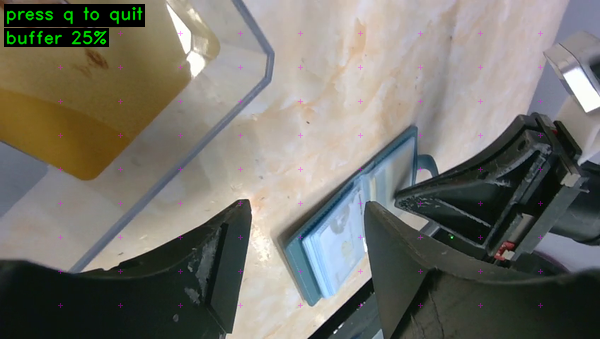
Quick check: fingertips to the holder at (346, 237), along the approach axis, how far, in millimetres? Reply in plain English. For the fingertips to be even with the holder at (346, 237), the arm must advance 37 mm.
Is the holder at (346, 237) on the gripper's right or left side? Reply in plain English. The holder at (346, 237) lies to the gripper's right.
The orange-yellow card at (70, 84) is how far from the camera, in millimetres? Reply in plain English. The orange-yellow card at (70, 84) has a depth from the camera of 102 mm.
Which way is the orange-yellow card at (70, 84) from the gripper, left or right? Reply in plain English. In this image, the orange-yellow card at (70, 84) sits on the gripper's left.
